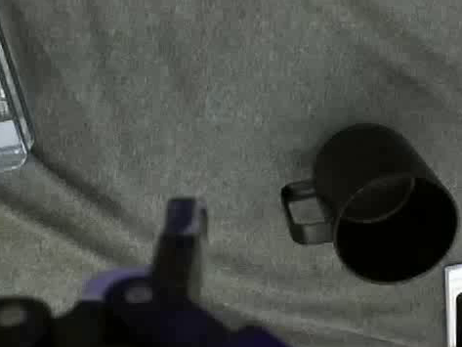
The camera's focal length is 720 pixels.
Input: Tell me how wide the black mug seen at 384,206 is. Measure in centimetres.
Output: ~11.4 centimeters.
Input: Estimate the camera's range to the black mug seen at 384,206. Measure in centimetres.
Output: ~52.8 centimeters.
